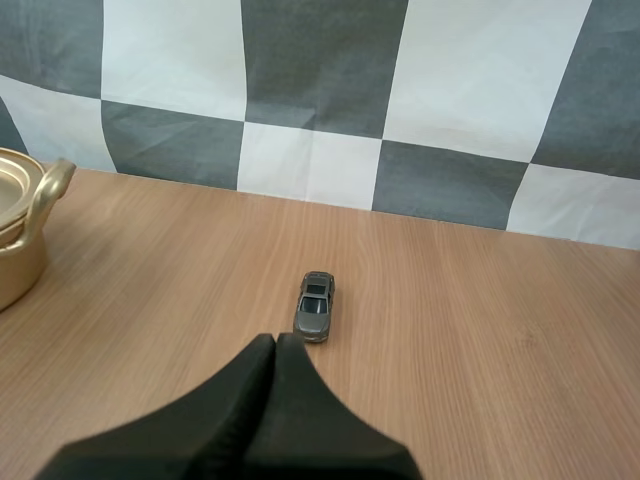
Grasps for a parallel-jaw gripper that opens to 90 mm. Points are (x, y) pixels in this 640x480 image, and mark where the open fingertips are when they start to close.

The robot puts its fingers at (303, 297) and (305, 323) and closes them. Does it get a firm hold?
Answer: No

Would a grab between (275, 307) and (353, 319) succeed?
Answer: Yes

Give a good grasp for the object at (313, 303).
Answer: [[283, 305], [345, 315]]

